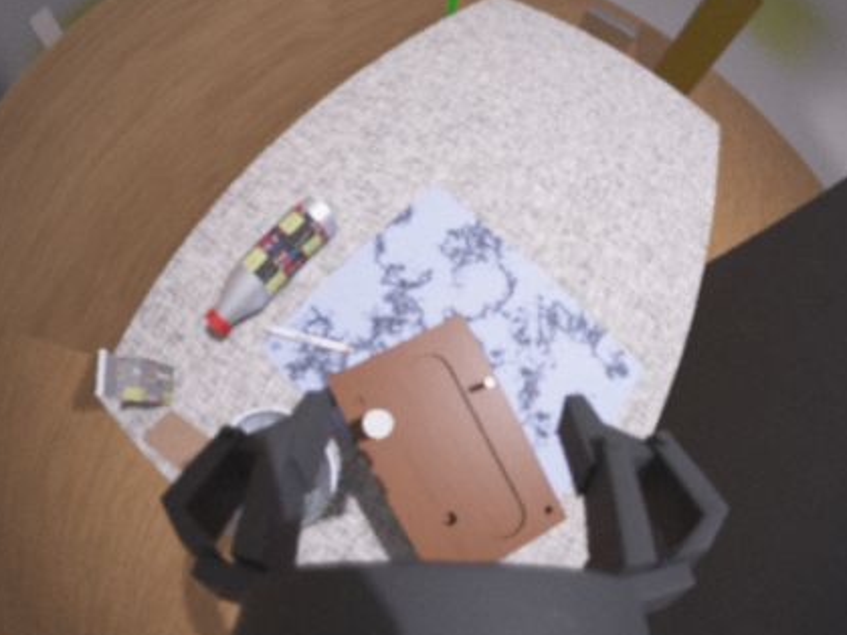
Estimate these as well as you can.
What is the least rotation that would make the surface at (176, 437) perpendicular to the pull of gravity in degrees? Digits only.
42
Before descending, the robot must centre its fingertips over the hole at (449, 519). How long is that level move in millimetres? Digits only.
82
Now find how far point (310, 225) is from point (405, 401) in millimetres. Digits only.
193
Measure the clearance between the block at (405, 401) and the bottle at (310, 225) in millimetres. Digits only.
111
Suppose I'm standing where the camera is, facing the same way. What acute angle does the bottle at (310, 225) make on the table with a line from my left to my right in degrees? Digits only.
50
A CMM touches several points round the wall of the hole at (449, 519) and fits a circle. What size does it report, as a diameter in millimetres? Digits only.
12
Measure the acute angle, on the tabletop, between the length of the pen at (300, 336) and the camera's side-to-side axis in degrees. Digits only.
14
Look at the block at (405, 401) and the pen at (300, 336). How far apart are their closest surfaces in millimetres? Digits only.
23
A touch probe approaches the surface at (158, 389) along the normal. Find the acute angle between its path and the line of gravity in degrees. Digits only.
90
